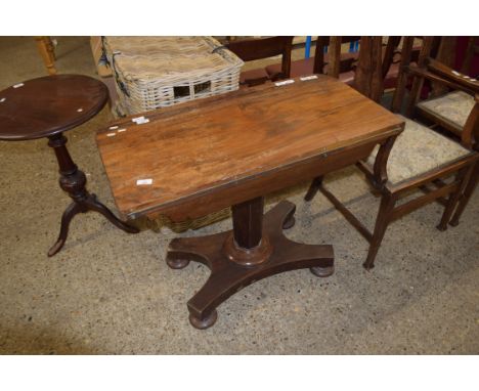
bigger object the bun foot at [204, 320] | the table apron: table apron
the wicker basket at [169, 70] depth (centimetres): 188
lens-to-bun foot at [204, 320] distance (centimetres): 189
